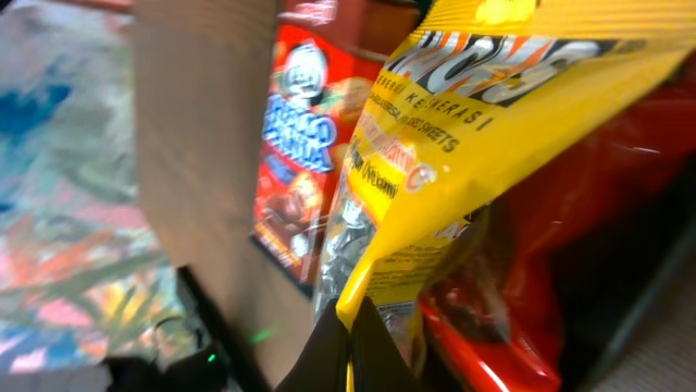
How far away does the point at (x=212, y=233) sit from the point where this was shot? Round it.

Around 52 centimetres

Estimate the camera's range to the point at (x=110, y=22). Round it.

Around 91 centimetres

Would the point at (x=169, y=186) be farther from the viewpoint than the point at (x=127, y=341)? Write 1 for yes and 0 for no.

0

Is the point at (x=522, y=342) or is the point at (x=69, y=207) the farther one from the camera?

The point at (x=69, y=207)

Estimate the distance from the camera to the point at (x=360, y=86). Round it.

Around 15 centimetres

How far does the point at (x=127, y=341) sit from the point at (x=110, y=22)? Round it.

Around 120 centimetres

